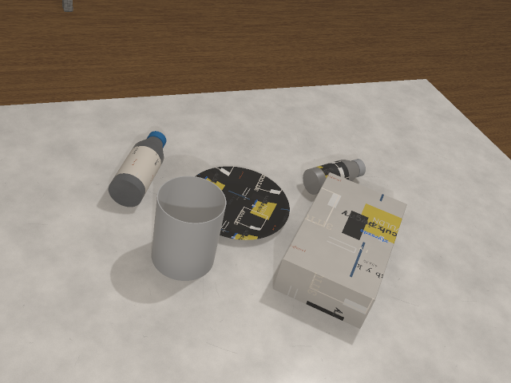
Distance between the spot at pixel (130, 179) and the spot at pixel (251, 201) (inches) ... 7.5 inches
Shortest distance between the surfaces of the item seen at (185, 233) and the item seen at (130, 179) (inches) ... 2.4 inches
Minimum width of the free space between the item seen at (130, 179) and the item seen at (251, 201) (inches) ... 2.0 inches
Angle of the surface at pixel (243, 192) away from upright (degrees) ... 90 deg
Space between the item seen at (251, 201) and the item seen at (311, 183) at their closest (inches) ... 1.9 inches
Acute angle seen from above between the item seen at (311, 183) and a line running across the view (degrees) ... 33 deg
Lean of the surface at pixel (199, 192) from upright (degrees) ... 0 deg
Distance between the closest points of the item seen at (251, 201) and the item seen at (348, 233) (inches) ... 1.1 inches
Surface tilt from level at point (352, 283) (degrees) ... 1 deg
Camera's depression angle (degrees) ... 41 deg
